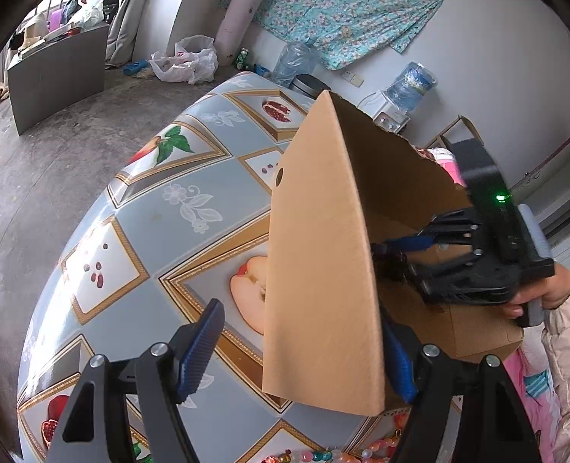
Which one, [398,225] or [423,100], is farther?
[423,100]

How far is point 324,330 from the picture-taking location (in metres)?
0.099

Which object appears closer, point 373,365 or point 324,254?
point 373,365

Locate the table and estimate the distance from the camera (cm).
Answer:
(101, 217), 15.4 cm

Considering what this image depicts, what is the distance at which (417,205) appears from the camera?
274 millimetres

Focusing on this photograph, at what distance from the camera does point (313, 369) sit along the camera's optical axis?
9.7cm

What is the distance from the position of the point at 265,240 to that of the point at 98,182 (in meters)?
0.768

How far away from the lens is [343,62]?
1.377 metres

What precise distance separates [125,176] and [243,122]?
169mm

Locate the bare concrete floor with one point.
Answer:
[43,160]

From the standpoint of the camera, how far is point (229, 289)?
0.565 feet

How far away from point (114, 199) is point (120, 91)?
1.243 meters

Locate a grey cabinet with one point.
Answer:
[52, 80]

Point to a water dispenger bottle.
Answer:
(409,83)

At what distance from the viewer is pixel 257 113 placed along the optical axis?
31.4 centimetres

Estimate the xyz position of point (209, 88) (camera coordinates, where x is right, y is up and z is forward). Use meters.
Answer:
(-0.443, 0.847, 1.143)

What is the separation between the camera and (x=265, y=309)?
0.559ft

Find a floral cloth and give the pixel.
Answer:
(341, 19)

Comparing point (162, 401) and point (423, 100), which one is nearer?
point (162, 401)

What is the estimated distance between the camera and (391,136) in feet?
0.685

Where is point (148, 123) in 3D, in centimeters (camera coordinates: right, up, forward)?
(-60.2, 48.7, 82.8)

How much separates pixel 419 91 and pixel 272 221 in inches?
69.29
